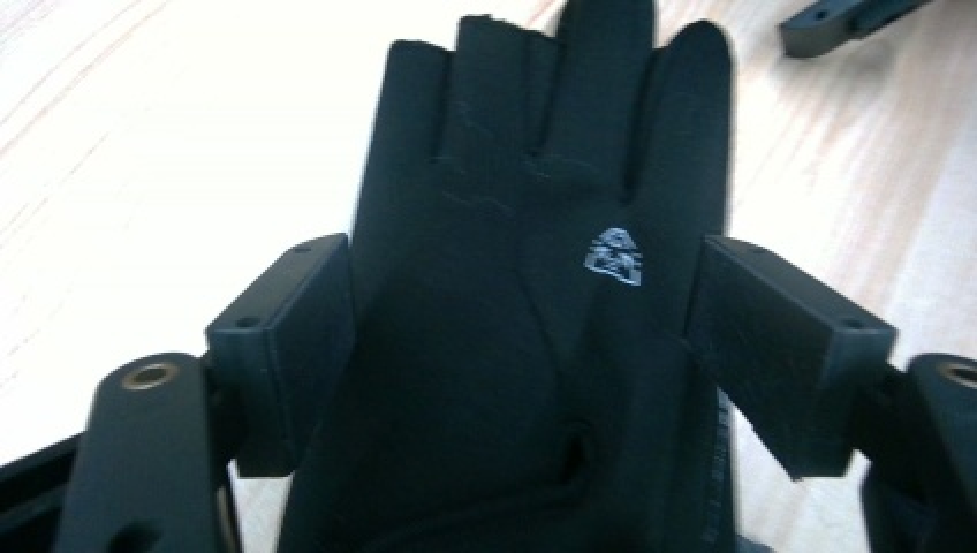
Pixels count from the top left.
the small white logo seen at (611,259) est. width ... 0.015 m
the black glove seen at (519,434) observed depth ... 0.125 m
